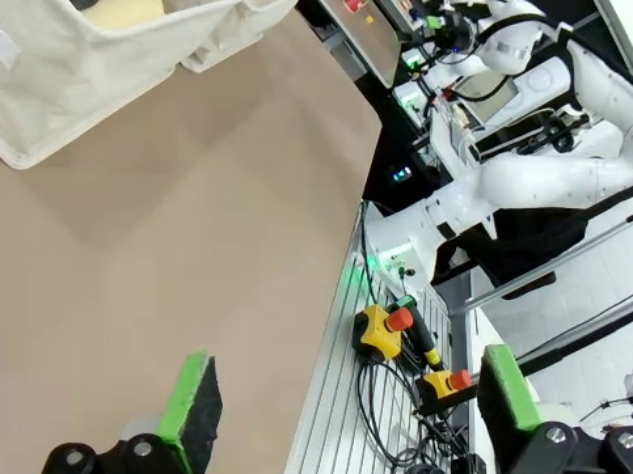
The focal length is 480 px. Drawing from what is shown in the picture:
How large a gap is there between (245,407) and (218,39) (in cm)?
42.7

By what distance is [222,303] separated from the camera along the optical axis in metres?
0.428

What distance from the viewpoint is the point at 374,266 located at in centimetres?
102.0

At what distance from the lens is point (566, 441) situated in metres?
0.087

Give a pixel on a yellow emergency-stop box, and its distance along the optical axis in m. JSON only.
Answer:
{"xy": [382, 330], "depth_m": 0.832}

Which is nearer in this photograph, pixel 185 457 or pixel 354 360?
pixel 185 457

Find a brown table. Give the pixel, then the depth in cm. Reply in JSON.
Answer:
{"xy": [122, 249], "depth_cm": 36.5}

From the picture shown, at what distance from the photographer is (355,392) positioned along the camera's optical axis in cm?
76.8

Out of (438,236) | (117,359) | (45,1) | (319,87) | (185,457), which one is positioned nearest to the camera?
(185,457)

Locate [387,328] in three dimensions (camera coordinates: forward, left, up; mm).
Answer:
(841, -127, -165)

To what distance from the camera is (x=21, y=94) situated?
0.276 meters

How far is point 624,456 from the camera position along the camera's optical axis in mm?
80

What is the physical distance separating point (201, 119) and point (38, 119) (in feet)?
0.847

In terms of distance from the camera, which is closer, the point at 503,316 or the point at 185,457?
the point at 185,457

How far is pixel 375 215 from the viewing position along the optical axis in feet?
3.747

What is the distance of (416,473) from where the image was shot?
0.758 meters

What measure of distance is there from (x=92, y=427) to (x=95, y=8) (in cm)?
33.6

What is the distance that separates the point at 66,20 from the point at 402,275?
3.008 ft

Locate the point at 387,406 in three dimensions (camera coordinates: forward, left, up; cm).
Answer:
(81.9, -12.6, -30.9)
